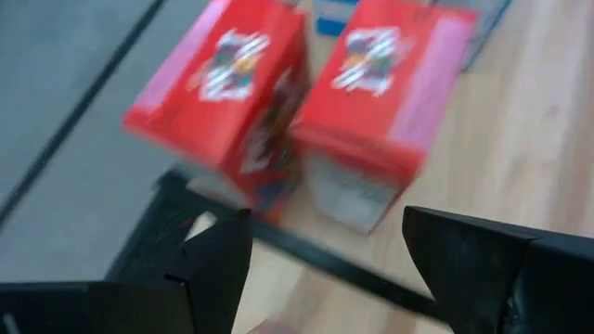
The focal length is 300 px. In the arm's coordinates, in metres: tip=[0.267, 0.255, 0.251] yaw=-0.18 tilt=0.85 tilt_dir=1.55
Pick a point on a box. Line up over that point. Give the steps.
Box: pixel (366, 122)
Going straight down, the gripper lands at: (340, 259)
Error right in the image: about 0.017 m
Error up in the image: about 0.025 m
Image right, in the arm's axes = (cos(yaw), sin(yaw)) = (cos(-0.18), sin(-0.18)) = (0.984, -0.179)
Image up, in the arm's axes = (-sin(yaw), cos(yaw)) = (0.179, 0.984)
Move = error right * image right + error up * image up = 0.017 * (0.984, -0.179) + 0.025 * (0.179, 0.984) = (0.021, 0.022) m
Target = tip + move = (0.267, 0.255) + (0.021, 0.022) = (0.288, 0.277) m
Length of the move = sqrt(0.021^2 + 0.022^2) = 0.030 m
Already lined up (within 0.02 m)? 0.030 >= 0.02, so no
